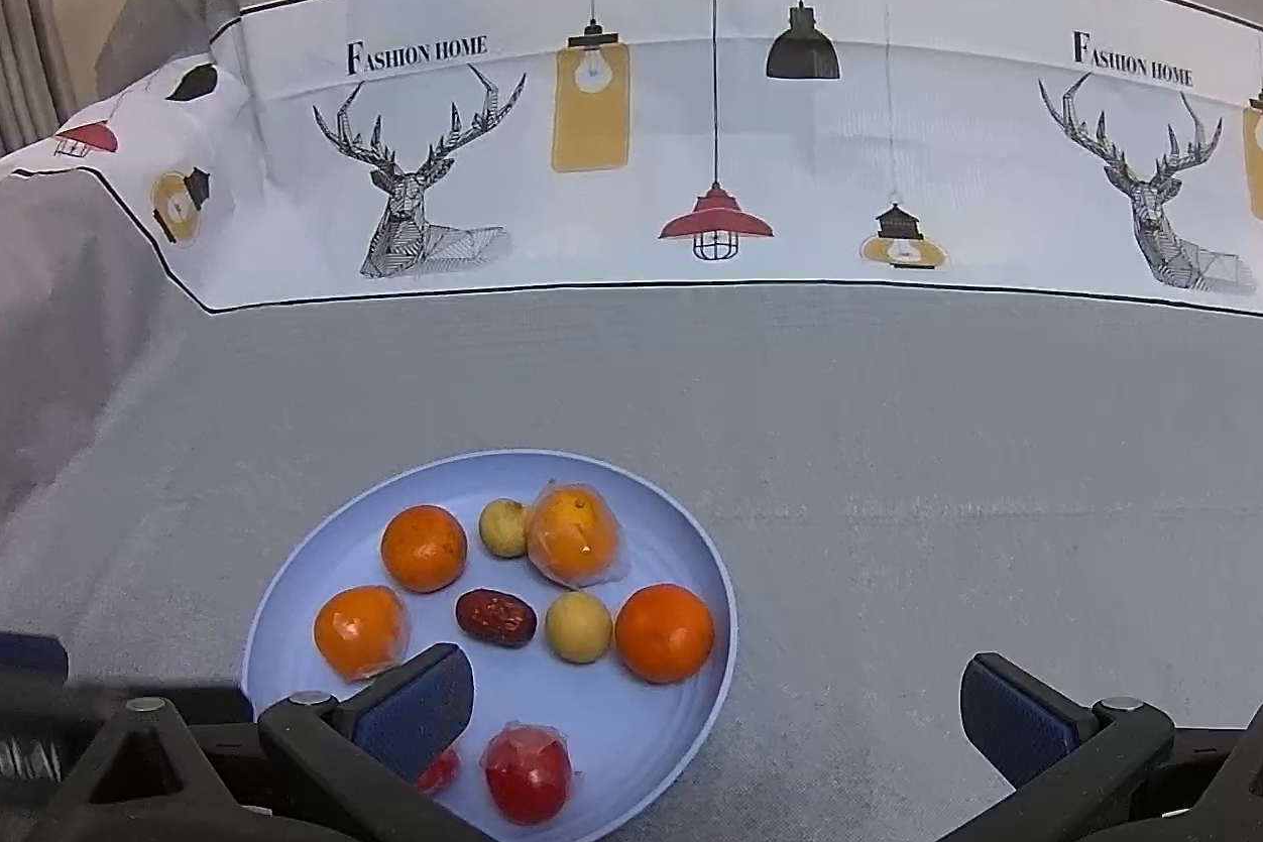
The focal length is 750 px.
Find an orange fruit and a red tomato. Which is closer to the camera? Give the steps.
Orange fruit: pixel (665, 628), depth ~ 26.4 cm
Red tomato: pixel (525, 760), depth ~ 22.7 cm
Comparison: 22.7 < 26.4
Closer: red tomato
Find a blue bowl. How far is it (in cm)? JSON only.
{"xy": [632, 737], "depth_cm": 25.9}
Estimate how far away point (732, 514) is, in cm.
34.5
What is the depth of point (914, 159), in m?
0.537
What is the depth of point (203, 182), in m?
0.486
